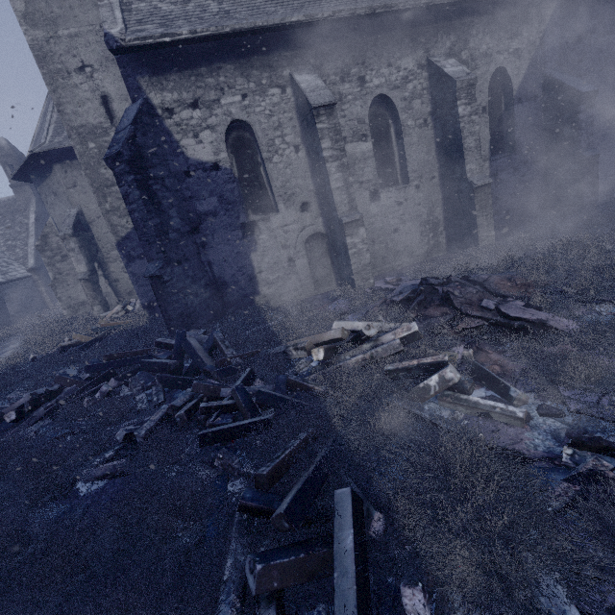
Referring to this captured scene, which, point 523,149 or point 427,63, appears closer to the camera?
point 427,63

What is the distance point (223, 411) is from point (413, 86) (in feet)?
34.5

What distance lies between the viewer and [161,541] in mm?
2877

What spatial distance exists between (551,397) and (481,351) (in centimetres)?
109

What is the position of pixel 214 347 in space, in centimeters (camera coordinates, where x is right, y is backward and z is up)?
(-207, -687, -89)

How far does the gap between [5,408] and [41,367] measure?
2080 millimetres

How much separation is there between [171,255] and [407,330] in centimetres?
617

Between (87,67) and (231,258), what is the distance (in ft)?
23.2

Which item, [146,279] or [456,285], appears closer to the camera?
[456,285]

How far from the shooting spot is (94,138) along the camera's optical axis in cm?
959

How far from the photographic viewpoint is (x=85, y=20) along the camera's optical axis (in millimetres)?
8898

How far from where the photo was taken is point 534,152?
11.0 m

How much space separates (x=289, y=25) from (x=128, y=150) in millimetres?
5100

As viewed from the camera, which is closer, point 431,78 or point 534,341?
point 534,341

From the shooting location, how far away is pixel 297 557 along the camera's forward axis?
228 centimetres

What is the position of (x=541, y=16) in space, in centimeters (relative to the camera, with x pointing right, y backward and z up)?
(746, -980, 927)

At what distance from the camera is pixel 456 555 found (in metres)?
2.24

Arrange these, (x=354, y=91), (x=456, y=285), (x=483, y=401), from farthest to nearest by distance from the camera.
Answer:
(x=354, y=91), (x=456, y=285), (x=483, y=401)

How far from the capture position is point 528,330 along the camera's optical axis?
4.71m

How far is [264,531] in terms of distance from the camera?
272cm

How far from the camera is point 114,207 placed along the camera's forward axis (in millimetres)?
10148

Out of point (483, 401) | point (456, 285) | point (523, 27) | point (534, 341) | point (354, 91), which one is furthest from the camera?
point (523, 27)

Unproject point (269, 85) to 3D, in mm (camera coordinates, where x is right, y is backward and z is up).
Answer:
(-1030, -8344, 6036)
